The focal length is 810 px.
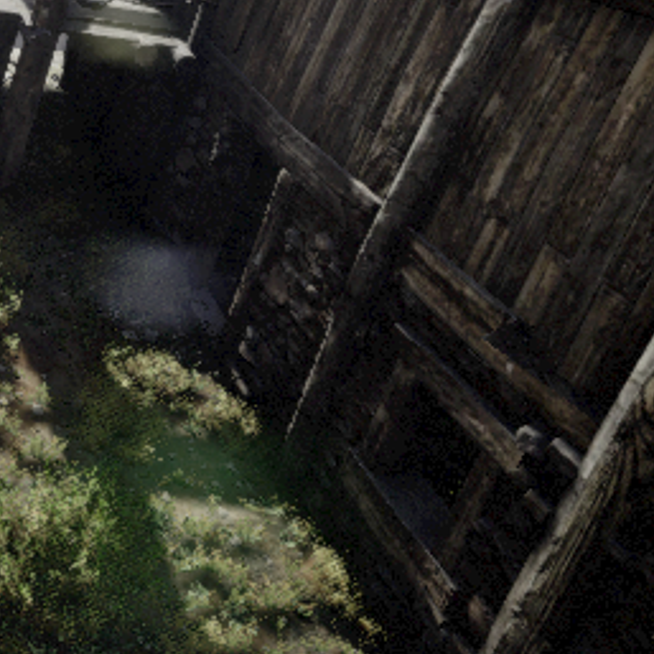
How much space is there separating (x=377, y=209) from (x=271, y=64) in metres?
2.64

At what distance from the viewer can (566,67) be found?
18.9 feet

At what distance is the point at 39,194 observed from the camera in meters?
10.7

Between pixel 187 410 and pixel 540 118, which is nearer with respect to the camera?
pixel 540 118

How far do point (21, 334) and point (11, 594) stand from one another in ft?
10.0

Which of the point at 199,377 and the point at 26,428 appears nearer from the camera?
the point at 26,428

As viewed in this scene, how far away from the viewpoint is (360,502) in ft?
23.4

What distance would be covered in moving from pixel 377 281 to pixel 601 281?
6.28ft

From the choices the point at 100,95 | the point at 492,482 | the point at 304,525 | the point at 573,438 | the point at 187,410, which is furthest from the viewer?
the point at 100,95

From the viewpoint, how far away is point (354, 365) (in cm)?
734

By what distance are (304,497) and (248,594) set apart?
1337mm

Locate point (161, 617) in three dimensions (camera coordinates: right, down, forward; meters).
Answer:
(-1.23, 2.02, 6.30)

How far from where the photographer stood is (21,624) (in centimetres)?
559

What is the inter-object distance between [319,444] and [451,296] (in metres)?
1.99

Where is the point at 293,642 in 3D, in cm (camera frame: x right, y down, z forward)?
(-32, 221, 666)

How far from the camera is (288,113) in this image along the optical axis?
330 inches

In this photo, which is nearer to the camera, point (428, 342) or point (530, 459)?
point (530, 459)

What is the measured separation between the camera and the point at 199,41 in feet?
33.1

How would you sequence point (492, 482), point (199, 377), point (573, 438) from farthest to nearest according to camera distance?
point (199, 377) > point (492, 482) > point (573, 438)

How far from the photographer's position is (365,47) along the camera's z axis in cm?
747

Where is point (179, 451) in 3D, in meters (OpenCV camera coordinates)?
(-1.37, 1.11, 7.75)

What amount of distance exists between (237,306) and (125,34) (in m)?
3.97

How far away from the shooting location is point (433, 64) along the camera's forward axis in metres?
6.72
